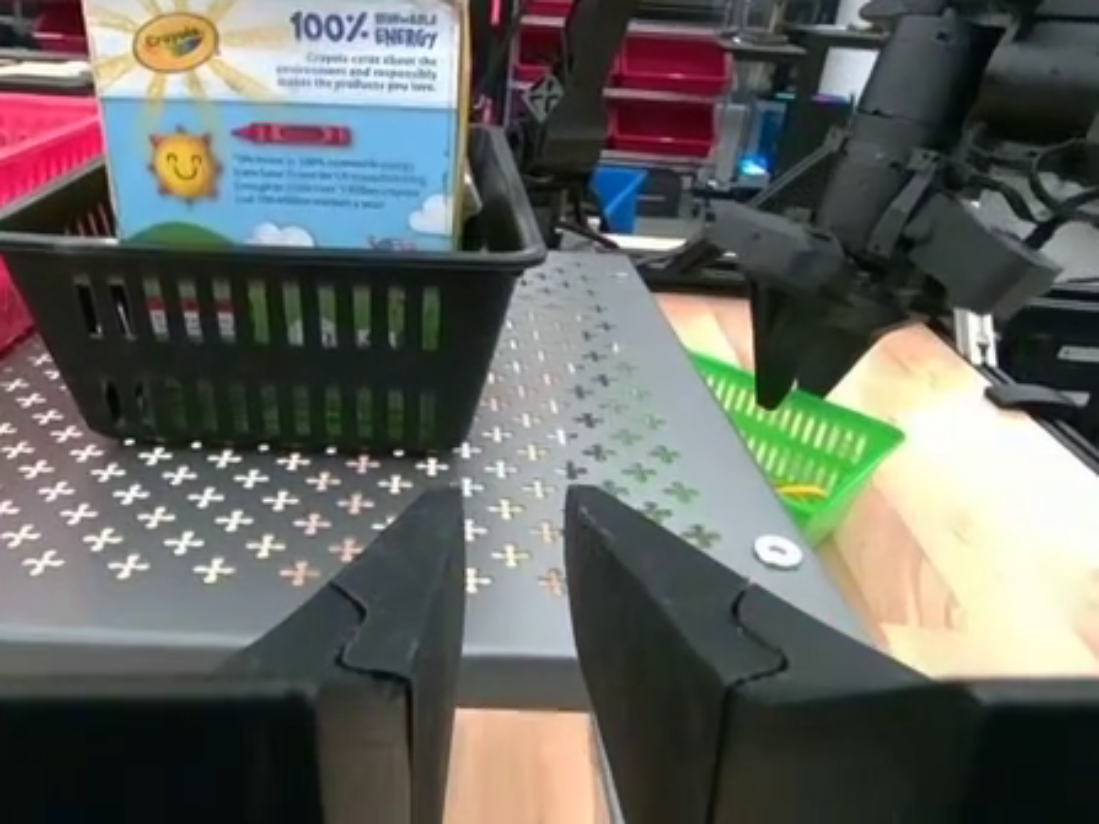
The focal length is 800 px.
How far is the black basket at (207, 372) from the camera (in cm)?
16.7
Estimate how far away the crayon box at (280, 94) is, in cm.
15.7
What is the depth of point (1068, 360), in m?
0.731
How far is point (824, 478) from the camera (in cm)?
45.2
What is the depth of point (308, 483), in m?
0.177
